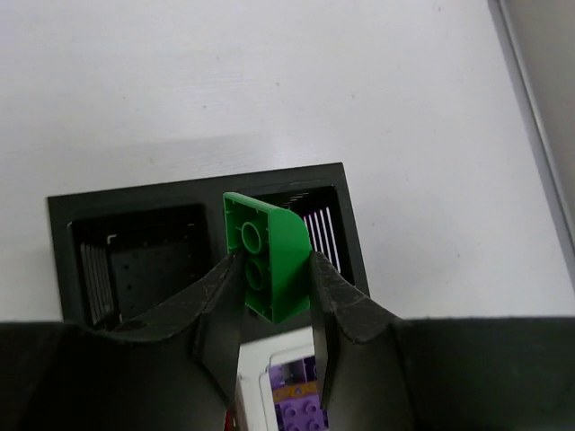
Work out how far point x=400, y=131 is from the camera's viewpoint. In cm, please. 43 cm
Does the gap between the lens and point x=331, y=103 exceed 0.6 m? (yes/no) no
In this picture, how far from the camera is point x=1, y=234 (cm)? 29 cm
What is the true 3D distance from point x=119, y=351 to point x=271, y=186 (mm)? 194 mm
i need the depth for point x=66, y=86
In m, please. 0.32 m
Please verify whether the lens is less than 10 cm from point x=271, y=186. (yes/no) no
